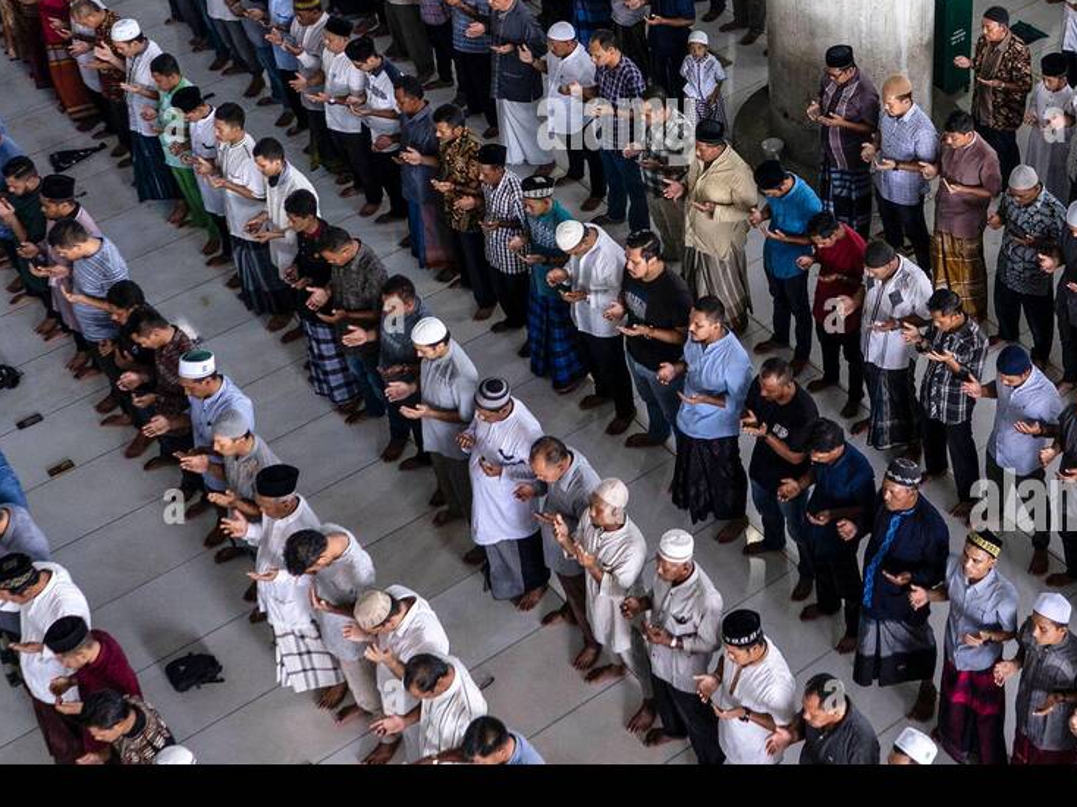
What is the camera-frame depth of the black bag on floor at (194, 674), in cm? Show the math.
Edges: (166, 678), (221, 663)
Real span parallel to the image plane ≈ 26.6 cm
Span in pixels = √((221 - 166)² + (678 - 663)²) = 57 px
Focal length ≈ 1890 px
Depth = focal length · real span / span in pixels = 1890 · 26.6 / 57 = 882.0 cm
